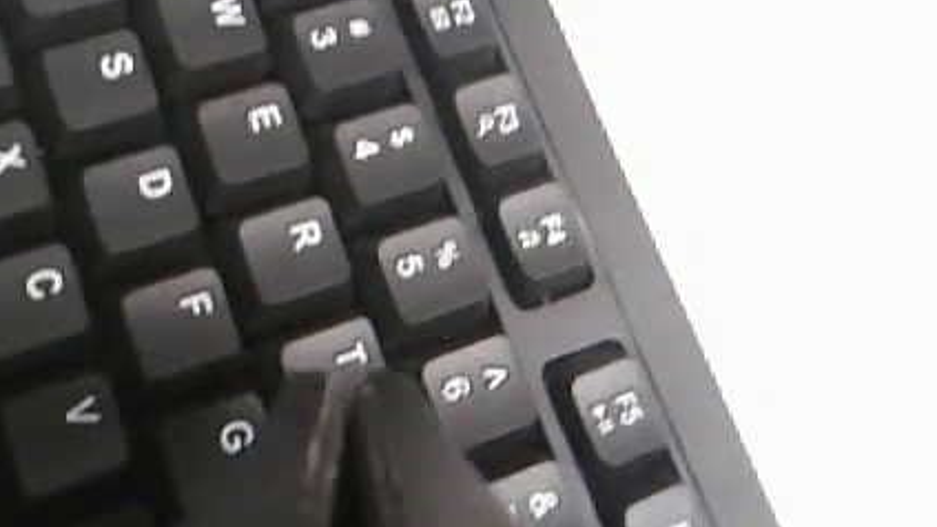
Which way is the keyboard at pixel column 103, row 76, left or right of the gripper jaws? left
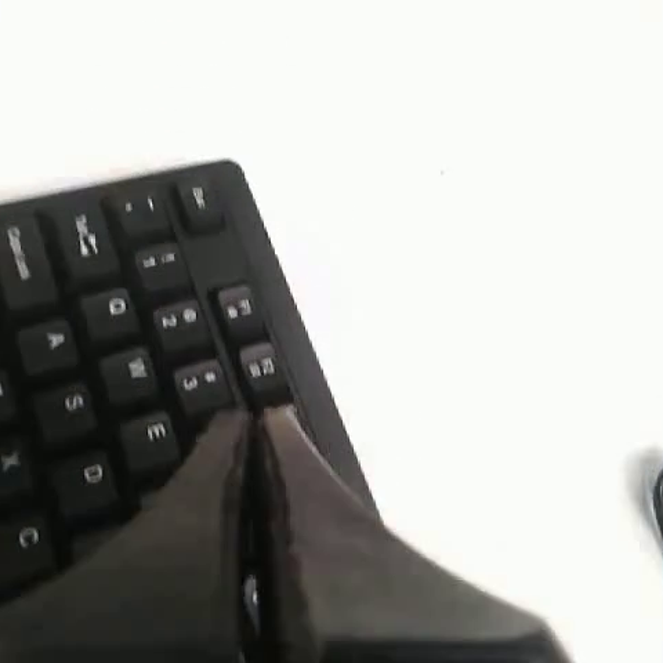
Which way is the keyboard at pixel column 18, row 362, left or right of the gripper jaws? left
